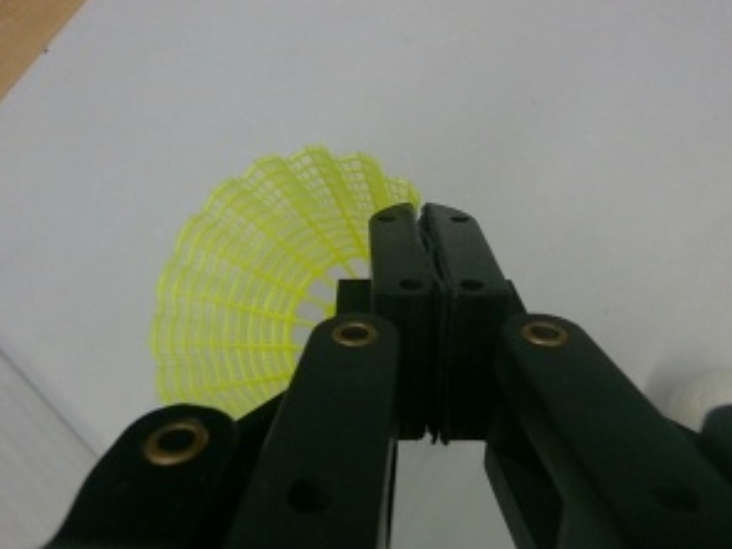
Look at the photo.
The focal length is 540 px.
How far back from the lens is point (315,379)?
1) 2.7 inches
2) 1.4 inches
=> 1
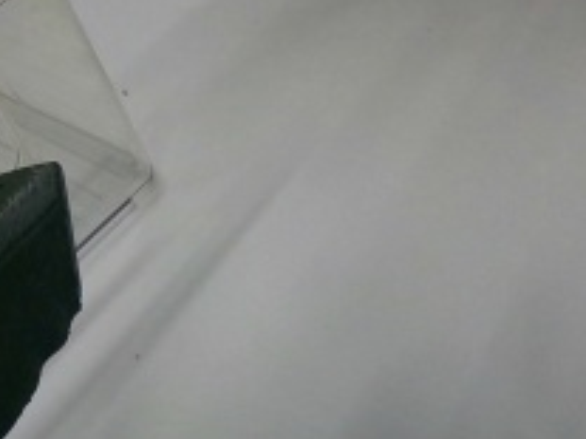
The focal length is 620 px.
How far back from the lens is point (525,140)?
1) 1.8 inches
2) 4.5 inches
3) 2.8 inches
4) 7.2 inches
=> 4
